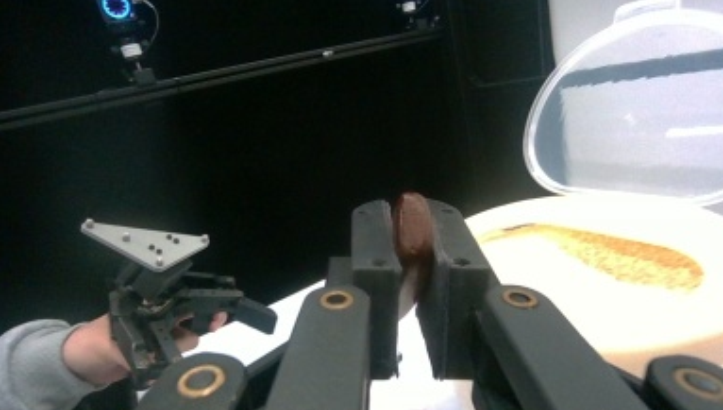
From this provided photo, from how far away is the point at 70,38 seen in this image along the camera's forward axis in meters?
0.946

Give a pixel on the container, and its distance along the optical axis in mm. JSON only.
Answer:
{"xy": [646, 276], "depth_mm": 264}

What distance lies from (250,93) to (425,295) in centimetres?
118.1

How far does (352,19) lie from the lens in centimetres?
131.3

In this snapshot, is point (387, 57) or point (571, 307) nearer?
point (571, 307)

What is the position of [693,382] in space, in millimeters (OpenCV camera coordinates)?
(45, 24, 54)

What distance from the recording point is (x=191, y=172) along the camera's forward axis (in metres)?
1.120

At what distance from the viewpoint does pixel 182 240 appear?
1.149ft

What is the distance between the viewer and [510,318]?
6.5 centimetres

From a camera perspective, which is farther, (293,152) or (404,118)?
(404,118)

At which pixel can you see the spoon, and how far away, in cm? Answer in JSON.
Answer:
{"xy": [412, 222], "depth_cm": 9.7}

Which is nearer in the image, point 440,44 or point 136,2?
point 136,2

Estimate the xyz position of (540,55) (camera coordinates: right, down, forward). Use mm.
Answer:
(639, -531, 1457)

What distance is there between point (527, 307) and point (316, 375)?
0.037m

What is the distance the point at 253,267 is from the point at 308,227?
21.3 cm

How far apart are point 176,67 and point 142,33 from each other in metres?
0.104

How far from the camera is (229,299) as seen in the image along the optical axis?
15.24 inches

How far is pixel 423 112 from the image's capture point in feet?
4.971

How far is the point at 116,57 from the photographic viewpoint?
3.276ft
